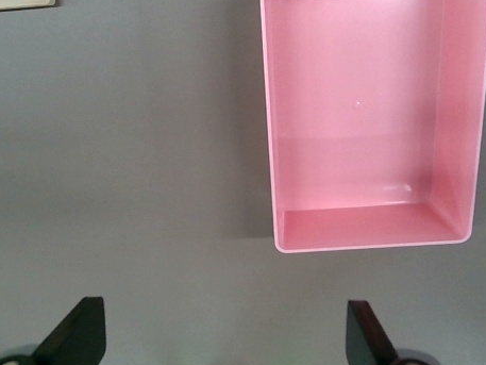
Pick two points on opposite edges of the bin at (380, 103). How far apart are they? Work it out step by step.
Real size ≈ 25.7 cm
Edge pixels: (267, 112), (484, 100)
Apparent size = √((484 − 267)² + (112 − 100)²) = 217 px
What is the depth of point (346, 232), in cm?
53.5
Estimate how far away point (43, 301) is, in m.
0.66
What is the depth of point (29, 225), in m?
0.61
